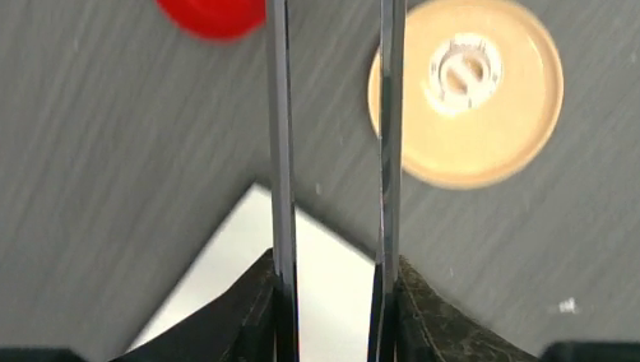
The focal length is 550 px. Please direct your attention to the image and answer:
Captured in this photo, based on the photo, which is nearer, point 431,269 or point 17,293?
point 431,269

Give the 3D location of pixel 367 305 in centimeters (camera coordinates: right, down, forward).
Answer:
(3.3, 8.5, 37.6)

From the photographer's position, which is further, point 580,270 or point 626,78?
point 580,270

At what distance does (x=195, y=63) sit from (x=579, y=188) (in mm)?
261

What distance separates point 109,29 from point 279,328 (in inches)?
12.37

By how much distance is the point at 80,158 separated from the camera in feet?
1.303

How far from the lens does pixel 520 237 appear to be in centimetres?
36.0

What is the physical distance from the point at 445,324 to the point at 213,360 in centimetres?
3.9

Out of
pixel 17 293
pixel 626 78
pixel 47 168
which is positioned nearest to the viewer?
pixel 626 78

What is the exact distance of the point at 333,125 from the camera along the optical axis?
0.361 meters

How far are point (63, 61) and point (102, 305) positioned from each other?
0.183 m

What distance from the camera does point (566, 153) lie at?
0.341 m

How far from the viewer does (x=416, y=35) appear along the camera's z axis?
32.5 cm

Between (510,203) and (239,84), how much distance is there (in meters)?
0.194

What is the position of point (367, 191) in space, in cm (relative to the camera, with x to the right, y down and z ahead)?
(3.3, 0.7, 36.9)

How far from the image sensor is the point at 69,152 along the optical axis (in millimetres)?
397

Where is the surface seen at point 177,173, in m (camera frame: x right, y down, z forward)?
(-0.098, -0.005, 0.388)

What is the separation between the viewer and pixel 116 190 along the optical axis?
15.72 inches

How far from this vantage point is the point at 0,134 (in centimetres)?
40.2

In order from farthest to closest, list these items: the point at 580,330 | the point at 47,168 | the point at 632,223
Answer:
the point at 47,168 > the point at 580,330 > the point at 632,223

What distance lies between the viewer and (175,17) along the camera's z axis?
0.340 m

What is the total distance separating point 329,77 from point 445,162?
9.1 centimetres
